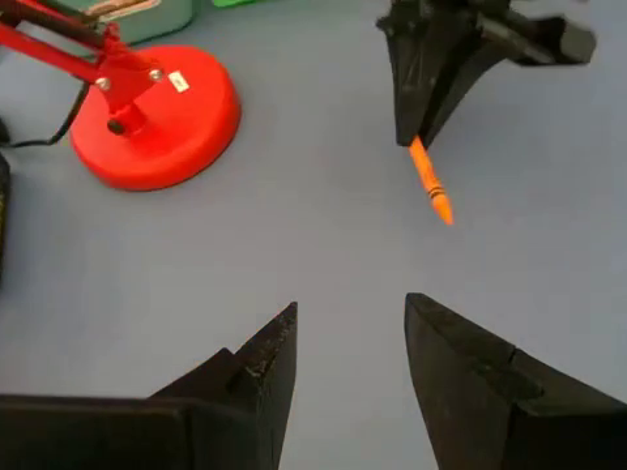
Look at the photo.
Report the depth value at the crayon at [429, 184]. I need it in cm.
Answer:
Maybe 25.0 cm.
How far away from the viewer does the spot at pixel [618, 272] sit in cm?
Answer:
Depth: 27.2 cm.
Tell me how far into the scene the spot at pixel [426, 401] sits, measured from the camera. I need it in cm.
Answer:
Somewhere near 8.9 cm.
Distance of the spot at pixel [474, 124] relative to the crayon at [429, 184] in cm?
Answer:
Close to 11.9 cm.
How far away from the viewer does the spot at pixel [315, 308] sit in cm?
Answer:
28.3 cm, roughly.
Camera-to-spot at pixel [38, 286] range in cm?
Answer:
The camera is 31.4 cm from the spot at pixel [38, 286].
